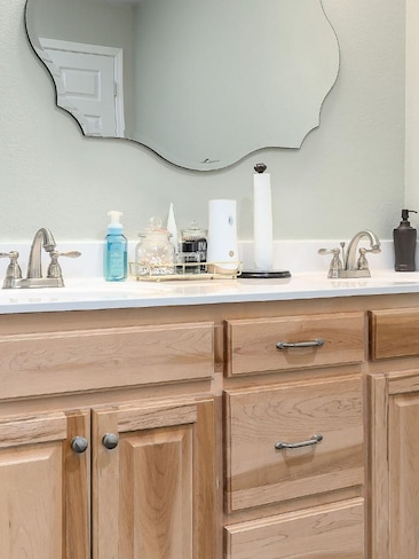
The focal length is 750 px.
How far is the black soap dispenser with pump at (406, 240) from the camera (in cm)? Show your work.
Opposite edges: (404, 208), (404, 272)
Physical size ≈ 19.6 cm
Apparent size = 272 − 208 = 64 px
Depth = focal length × physical size / apparent size = 750 × 19.6 / 64 = 229.7 cm
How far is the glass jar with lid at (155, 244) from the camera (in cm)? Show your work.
Opposite edges: (155, 218), (155, 277)
Physical size ≈ 15.1 cm
Apparent size = 277 − 218 = 59 px
Depth = focal length × physical size / apparent size = 750 × 15.1 / 59 = 191.9 cm
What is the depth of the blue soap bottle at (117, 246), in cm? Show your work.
Opposite edges: (116, 211), (115, 282)
Physical size ≈ 17.8 cm
Apparent size = √((116 − 115)² + (282 − 211)²) = 71 px
Depth = focal length × physical size / apparent size = 750 × 17.8 / 71 = 188.0 cm
